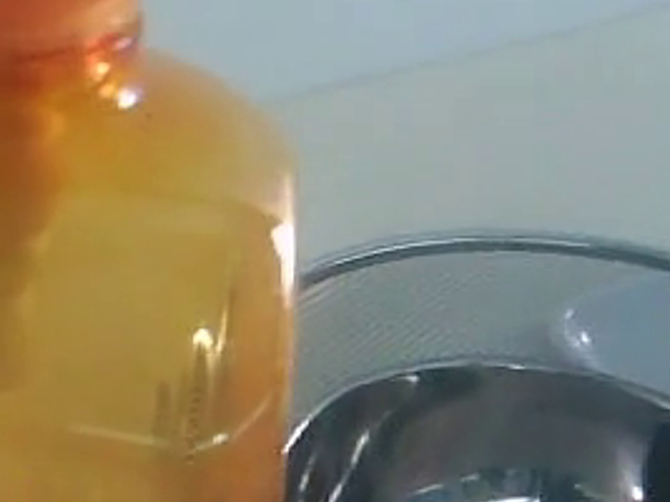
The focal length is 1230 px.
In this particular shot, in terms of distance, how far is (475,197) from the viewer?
0.552 m

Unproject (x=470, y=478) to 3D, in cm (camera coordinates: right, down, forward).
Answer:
(3.7, 6.4, 36.0)

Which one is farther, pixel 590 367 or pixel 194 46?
pixel 194 46

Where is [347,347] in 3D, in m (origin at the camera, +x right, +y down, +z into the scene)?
(0.004, 0.031, 0.400)

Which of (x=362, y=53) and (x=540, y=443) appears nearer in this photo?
(x=540, y=443)

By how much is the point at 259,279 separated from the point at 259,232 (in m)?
0.035

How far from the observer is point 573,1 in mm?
709

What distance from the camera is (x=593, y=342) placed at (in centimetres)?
41.3

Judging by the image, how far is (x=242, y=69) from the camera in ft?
1.963

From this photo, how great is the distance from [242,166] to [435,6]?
0.186m

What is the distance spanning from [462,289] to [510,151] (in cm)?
18.1

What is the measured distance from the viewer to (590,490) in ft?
1.176

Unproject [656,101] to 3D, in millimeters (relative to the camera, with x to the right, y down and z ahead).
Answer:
(159, -76, 648)

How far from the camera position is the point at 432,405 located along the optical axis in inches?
14.48

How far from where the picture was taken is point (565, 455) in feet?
1.193

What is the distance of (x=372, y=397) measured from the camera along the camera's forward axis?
36.2cm

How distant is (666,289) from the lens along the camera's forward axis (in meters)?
0.411

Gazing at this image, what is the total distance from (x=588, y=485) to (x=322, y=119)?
293 millimetres

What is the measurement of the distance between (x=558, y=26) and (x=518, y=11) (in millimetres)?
34

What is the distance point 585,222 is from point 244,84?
17.6 centimetres

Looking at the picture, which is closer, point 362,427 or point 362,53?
point 362,427
